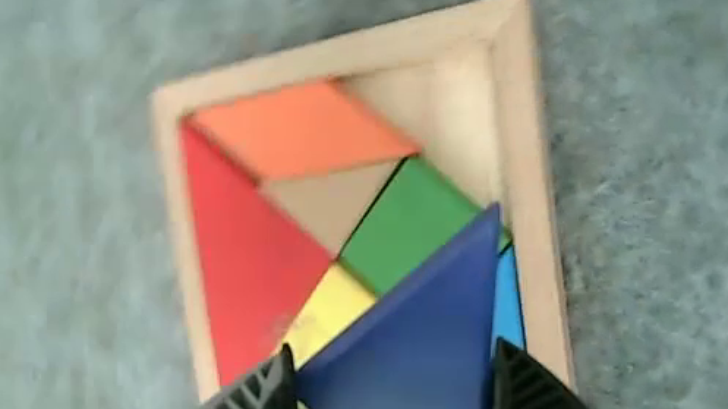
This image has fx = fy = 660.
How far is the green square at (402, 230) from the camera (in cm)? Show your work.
True size ~ 3.8 cm
Edge pixels: (360, 279), (446, 180)
Size in pixels = sqrt((446 - 360)**2 + (279 - 180)**2) = 131 px
Depth = focal length * true size / size in pixels = 660 * 3.8 / 131 = 19.1 cm
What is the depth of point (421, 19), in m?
0.178
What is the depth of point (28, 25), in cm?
23.3
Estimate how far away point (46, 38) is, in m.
0.231
